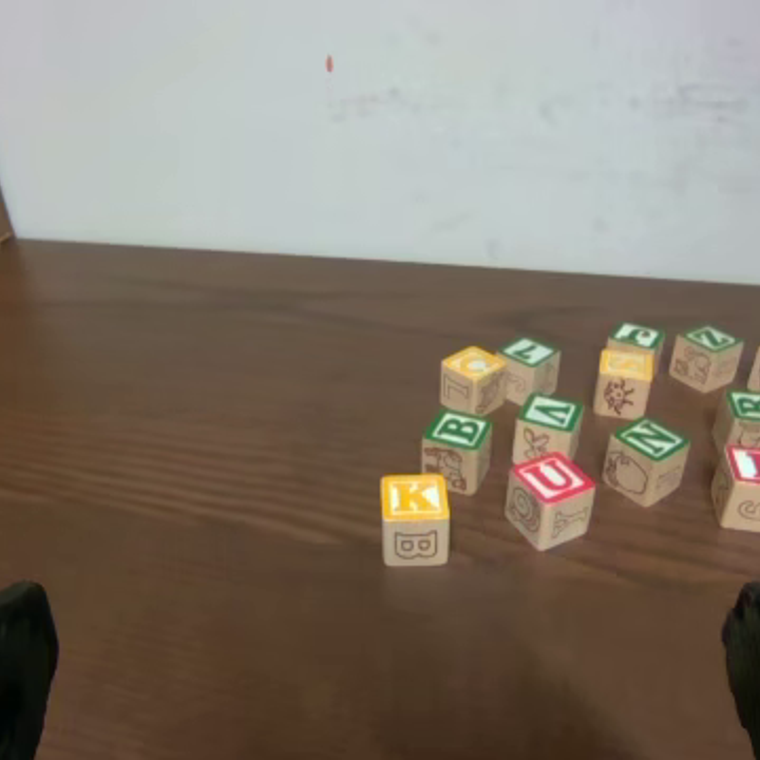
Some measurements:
To push the block seen at x=552, y=488 away from the cube seen at x=414, y=507, should I put my hand on the right or left side of the block seen at x=552, y=488, as seen from the camera?
[A] left [B] right
A
Suppose a light puff of air blows the block seen at x=552, y=488 slightly toward the camera's left. Do the block seen at x=552, y=488 and the cube seen at x=414, y=507 end up further apart or closer together?
[A] closer together [B] further apart
A
